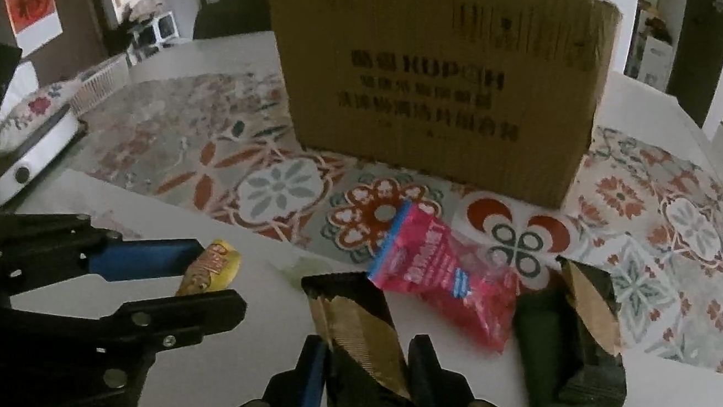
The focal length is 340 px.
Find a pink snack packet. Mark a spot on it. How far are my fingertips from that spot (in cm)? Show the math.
Where the fingertips would meet: at (370, 346), depth ~ 12.9 cm
Pink snack packet: at (418, 259), depth ~ 17.5 cm
Forward = object depth - fingertip depth = 17.5 - 12.9 = 4.6 cm
Right of the fingertips ~ 2.5 cm
Down from the fingertips ~ -3.3 cm
Distance = sqrt(forward**2 + right**2 + down**2) = sqrt(4.6**2 + 2.5**2 + (-3.3)**2) = 6.2 cm
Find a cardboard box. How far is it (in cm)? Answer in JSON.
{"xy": [473, 77], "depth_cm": 17.6}
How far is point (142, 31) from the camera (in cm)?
140.7
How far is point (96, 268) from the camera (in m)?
0.11
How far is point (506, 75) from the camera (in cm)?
16.5
